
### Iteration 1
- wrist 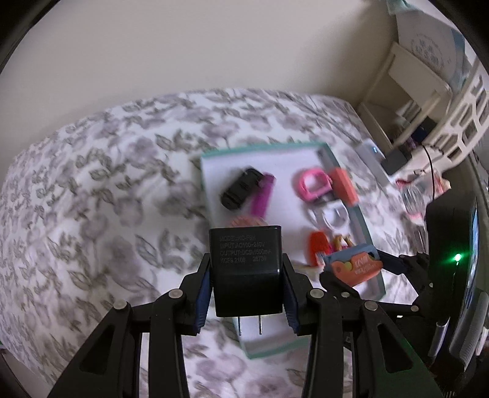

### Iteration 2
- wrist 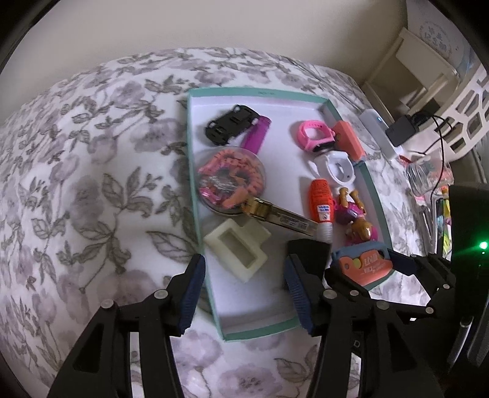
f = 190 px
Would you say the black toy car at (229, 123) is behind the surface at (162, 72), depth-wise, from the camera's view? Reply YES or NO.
NO
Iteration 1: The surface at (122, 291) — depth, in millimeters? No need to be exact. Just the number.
210
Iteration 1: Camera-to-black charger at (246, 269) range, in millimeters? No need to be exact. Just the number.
98
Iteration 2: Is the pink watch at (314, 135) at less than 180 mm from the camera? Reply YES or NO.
NO
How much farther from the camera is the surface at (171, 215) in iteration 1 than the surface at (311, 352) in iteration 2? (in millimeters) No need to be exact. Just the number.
105
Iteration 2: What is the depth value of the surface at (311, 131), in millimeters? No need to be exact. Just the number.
260
